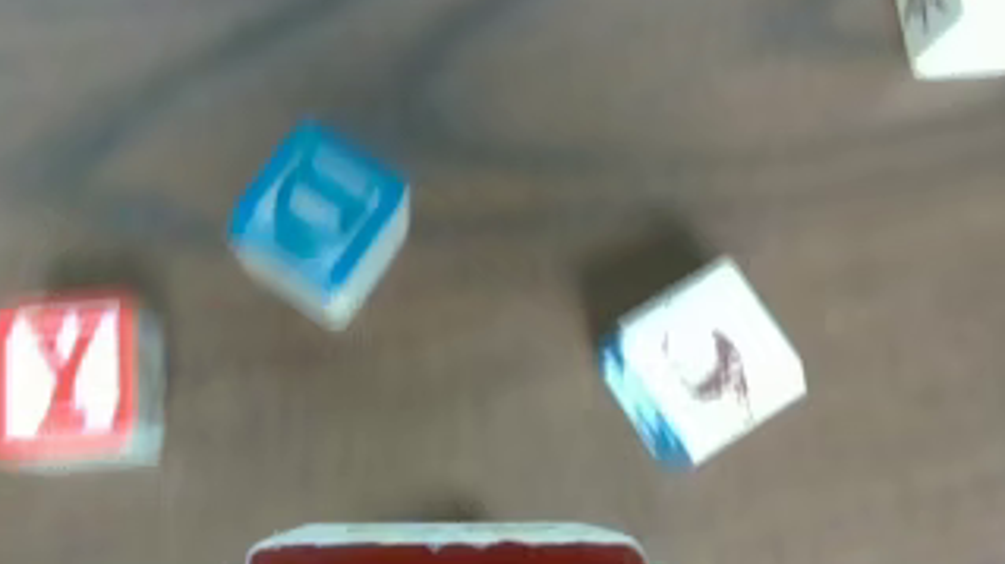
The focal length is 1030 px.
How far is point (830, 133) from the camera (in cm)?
26.6
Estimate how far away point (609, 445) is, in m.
0.244
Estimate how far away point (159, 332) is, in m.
0.244
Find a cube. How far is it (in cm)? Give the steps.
Location: (697, 354)
Endpoints: (629, 412), (774, 319)
Size in pixels = √((774 - 629)² + (412 - 319)²) = 172 px
Real size ≈ 3.8 cm
Depth = focal length × real size / size in pixels = 1030 × 3.8 / 172 = 22.8 cm
